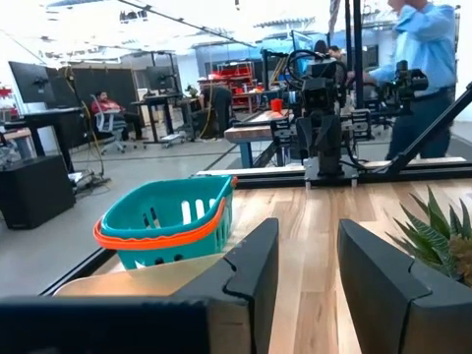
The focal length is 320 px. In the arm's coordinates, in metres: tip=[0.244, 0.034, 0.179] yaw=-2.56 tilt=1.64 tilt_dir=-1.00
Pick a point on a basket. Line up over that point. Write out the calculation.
Basket: at (182, 230)
Where the gripper would land: below the image
Gap right in the image ≈ -0.148 m
Gap up in the image ≈ 0.259 m
Image right, in the arm's axes = (cos(yaw), sin(yaw)) = (cos(-2.56), sin(-2.56)) = (-0.836, -0.549)
Image up, in the arm's axes = (-sin(yaw), cos(yaw)) = (0.549, -0.836)
Move = gap right × image right + gap up × image up = -0.148 × (-0.836, -0.549) + 0.259 × (0.549, -0.836) = (0.266, -0.135) m
Goal = tip + move = (0.244, 0.034) + (0.266, -0.135) = (0.510, -0.101) m
Length of the move = √(0.266² + (-0.135)²) = 0.298 m
Already lined up (within 0.02 m)? 0.298 ≥ 0.02, so no
